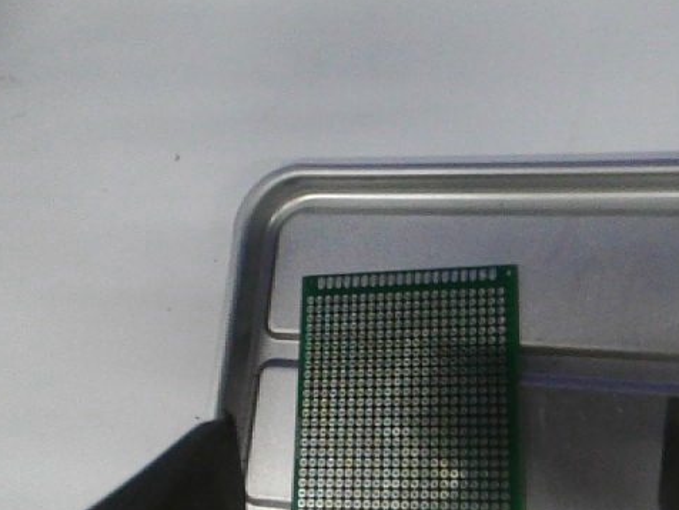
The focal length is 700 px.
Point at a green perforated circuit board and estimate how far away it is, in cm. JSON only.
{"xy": [408, 502], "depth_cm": 17.8}
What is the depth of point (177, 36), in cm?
23.6
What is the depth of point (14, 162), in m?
0.239
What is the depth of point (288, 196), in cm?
20.5
